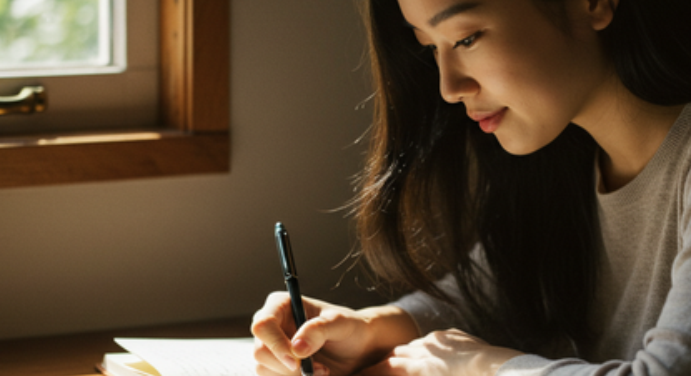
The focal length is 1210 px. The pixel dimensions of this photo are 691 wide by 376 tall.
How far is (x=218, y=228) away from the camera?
1.75m

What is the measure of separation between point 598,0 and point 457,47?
0.52ft

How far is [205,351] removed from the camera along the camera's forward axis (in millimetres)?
1406

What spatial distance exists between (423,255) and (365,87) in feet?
1.19

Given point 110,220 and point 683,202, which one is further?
point 110,220

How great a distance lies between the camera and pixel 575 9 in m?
1.27

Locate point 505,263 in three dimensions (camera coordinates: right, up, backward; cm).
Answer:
(20, -10, -152)

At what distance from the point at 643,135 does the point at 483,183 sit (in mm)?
268

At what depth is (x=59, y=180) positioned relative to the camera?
162cm

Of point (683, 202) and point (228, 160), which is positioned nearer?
point (683, 202)

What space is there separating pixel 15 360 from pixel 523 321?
0.63 meters

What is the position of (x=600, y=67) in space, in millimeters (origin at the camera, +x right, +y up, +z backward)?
(280, 133, -1316)

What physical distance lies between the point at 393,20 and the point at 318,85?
13.1 inches

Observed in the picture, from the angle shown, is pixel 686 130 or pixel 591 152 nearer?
pixel 686 130

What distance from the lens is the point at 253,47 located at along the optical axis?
5.65 ft

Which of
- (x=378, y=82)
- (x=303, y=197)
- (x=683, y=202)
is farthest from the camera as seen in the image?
(x=303, y=197)

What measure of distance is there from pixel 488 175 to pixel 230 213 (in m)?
0.40

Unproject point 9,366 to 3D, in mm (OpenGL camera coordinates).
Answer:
(-403, -216, -1499)

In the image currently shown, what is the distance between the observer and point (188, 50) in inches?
66.1

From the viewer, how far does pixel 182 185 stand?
5.62 feet

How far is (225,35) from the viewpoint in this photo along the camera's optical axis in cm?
169

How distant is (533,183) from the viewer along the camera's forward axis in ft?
4.99

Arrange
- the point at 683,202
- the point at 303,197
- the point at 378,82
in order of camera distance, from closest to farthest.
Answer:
the point at 683,202 < the point at 378,82 < the point at 303,197
